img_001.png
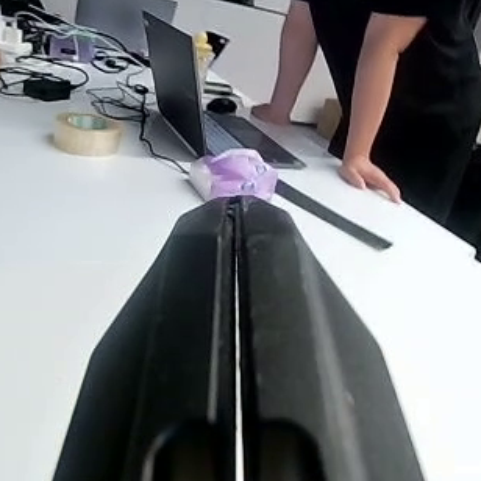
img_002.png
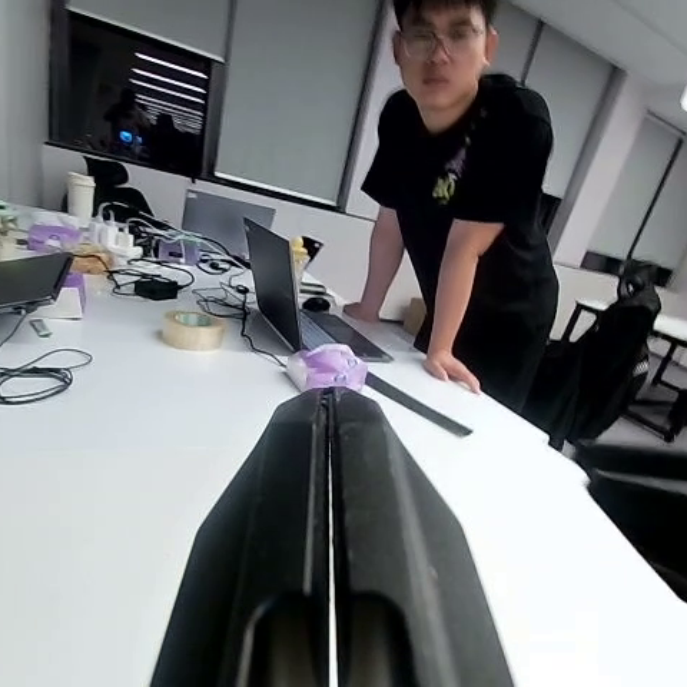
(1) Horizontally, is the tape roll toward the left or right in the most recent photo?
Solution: left
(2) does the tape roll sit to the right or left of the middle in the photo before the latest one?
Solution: left
